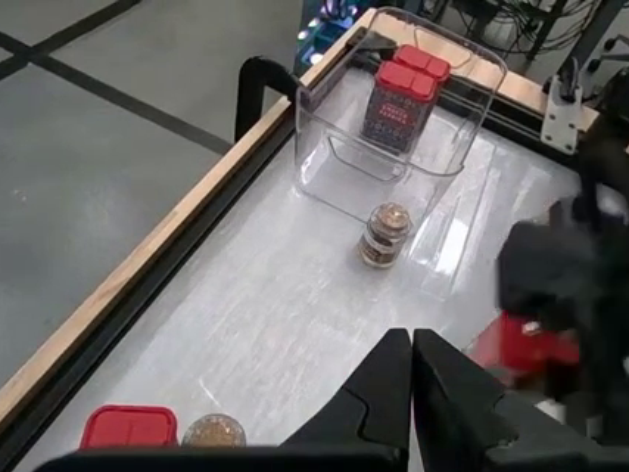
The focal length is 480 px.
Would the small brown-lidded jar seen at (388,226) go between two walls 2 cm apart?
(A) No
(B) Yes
(A) No
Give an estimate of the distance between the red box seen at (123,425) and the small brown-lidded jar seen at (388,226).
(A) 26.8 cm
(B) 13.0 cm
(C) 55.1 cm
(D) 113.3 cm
(A) 26.8 cm
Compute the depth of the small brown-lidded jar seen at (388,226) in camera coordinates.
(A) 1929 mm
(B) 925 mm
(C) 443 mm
(C) 443 mm
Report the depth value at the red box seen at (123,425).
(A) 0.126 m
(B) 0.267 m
(B) 0.267 m
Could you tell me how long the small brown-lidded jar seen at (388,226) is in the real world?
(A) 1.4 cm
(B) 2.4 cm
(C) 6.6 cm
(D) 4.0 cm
(C) 6.6 cm
